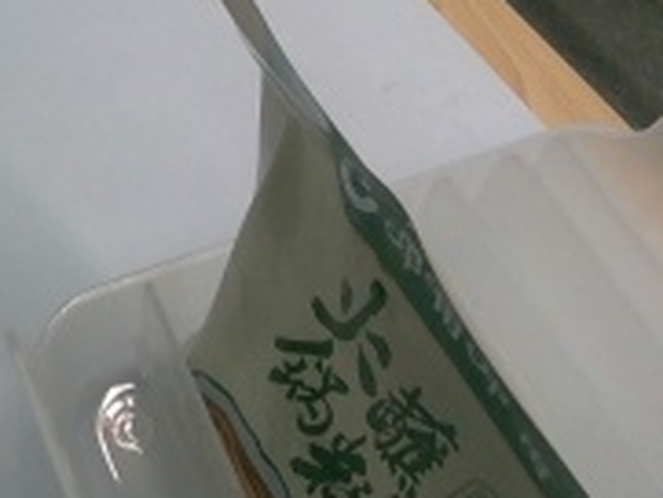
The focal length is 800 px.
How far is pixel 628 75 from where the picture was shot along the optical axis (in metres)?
1.438

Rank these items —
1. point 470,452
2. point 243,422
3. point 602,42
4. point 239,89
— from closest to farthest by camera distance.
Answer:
1. point 470,452
2. point 243,422
3. point 239,89
4. point 602,42

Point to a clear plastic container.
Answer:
(628, 236)

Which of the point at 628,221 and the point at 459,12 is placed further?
the point at 459,12

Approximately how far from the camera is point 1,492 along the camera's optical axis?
0.235 metres

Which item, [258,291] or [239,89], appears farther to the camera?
[239,89]

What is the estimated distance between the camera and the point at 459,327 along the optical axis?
131 mm

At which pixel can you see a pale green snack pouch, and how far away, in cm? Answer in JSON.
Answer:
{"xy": [368, 422], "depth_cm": 16.3}

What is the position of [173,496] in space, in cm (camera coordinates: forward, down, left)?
(24.6, 7.8, 5.0)

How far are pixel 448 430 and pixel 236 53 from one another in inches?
9.54

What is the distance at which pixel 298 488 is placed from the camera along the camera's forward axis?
7.06 inches

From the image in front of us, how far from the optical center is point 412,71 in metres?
0.366

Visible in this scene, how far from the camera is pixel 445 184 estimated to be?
293 mm

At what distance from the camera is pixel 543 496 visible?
0.127 m

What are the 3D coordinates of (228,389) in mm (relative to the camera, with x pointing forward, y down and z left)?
(194, 35, 25)

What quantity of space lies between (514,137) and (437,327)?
9.48 inches

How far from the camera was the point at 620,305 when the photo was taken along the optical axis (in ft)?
0.968

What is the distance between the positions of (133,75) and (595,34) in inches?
51.52

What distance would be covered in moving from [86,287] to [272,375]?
0.119 m
